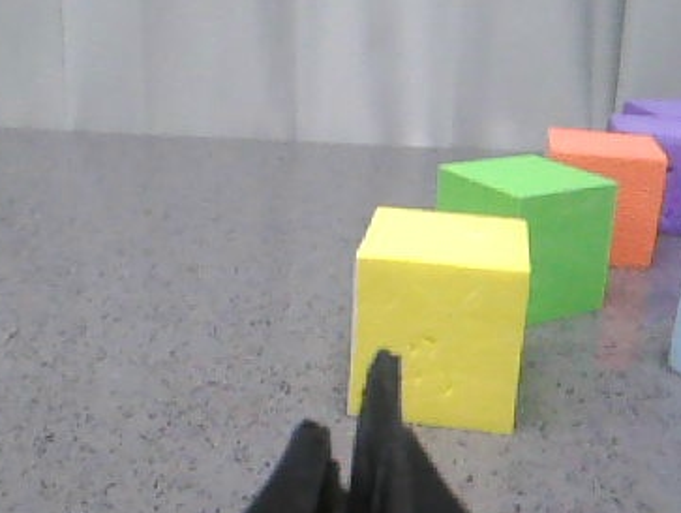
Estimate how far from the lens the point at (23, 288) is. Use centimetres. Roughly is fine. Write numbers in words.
forty-four centimetres
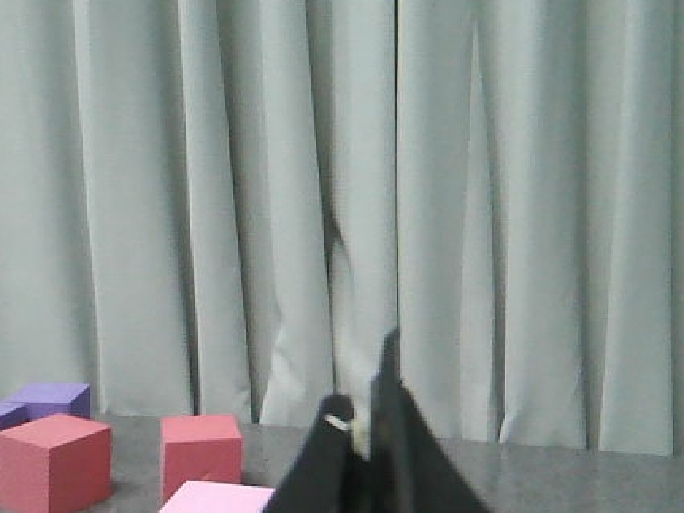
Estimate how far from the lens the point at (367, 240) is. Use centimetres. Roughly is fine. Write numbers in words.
eighty-one centimetres
